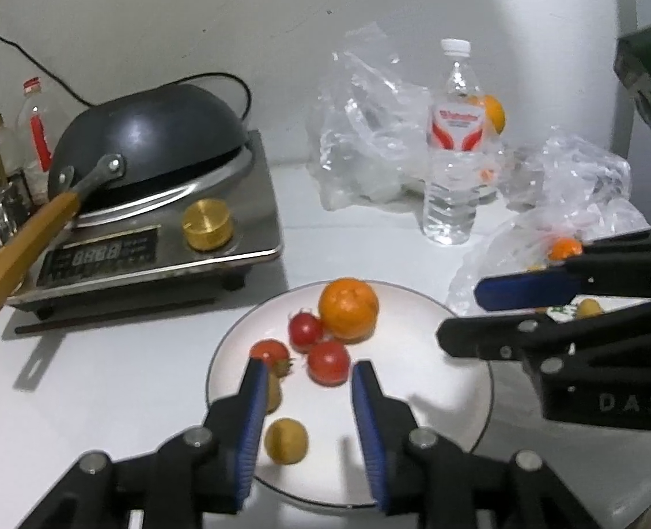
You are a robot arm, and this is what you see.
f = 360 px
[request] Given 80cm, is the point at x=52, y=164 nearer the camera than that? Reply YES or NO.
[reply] YES
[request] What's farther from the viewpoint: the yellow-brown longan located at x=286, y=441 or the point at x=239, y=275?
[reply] the point at x=239, y=275
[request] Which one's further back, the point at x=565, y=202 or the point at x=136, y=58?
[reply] the point at x=136, y=58
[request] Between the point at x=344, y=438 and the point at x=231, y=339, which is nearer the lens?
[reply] the point at x=344, y=438
